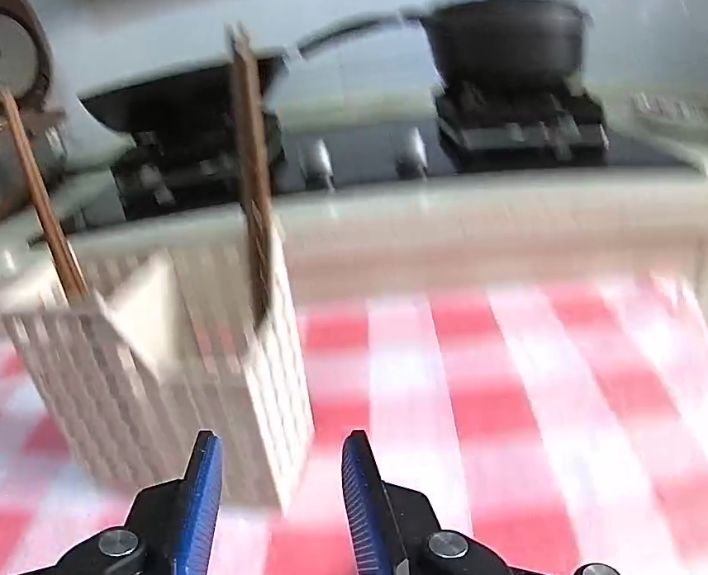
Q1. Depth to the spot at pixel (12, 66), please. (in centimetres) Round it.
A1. approximately 79 cm

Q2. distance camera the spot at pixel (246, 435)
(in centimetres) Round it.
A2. approximately 24 cm

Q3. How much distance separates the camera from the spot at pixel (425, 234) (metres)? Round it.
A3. approximately 0.43 m

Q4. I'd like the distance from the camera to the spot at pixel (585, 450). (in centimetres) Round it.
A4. approximately 29 cm

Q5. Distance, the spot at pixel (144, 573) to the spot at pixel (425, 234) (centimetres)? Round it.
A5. approximately 39 cm

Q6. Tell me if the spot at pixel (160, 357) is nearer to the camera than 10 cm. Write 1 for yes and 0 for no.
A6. 0

